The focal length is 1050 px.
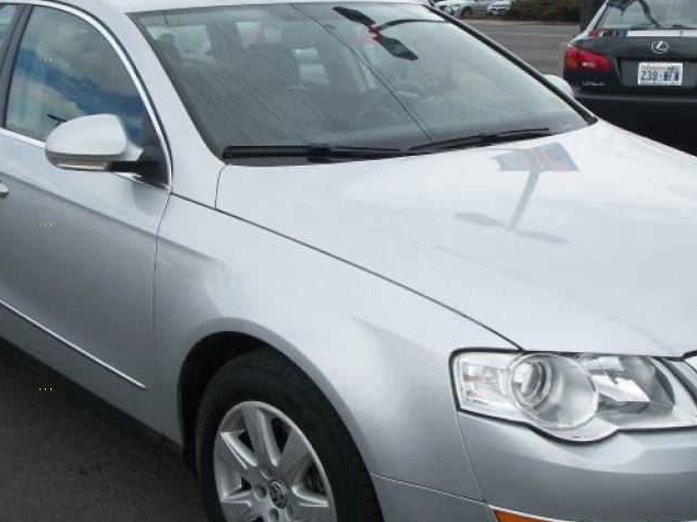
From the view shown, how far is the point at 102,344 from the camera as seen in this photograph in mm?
3237

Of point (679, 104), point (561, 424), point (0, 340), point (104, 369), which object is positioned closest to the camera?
point (561, 424)

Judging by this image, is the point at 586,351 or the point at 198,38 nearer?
the point at 586,351

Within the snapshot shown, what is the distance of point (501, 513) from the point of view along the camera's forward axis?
2233mm

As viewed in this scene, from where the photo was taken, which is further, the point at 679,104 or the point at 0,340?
the point at 679,104

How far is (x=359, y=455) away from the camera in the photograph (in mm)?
2411

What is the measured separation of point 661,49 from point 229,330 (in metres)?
6.42

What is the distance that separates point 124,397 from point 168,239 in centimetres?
59

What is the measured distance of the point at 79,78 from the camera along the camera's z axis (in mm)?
3521

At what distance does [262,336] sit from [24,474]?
5.00 feet

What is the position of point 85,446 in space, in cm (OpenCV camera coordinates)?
(-96, 68, 387)

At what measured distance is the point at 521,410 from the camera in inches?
87.0

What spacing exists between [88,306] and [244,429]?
0.78 metres

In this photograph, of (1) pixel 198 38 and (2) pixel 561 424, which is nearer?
(2) pixel 561 424

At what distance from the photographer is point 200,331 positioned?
9.09ft

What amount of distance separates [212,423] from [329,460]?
50 centimetres

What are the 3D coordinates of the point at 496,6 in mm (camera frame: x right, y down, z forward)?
(7441, -12810, 52445)

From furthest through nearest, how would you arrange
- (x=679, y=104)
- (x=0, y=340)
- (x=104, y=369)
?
1. (x=679, y=104)
2. (x=0, y=340)
3. (x=104, y=369)

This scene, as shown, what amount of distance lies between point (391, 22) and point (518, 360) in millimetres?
2013

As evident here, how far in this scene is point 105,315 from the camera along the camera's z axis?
10.4 ft

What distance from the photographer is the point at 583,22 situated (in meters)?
12.3

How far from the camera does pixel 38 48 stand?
3.76 m

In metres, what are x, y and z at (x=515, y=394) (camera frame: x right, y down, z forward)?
(0.36, 0.28, 2.22)
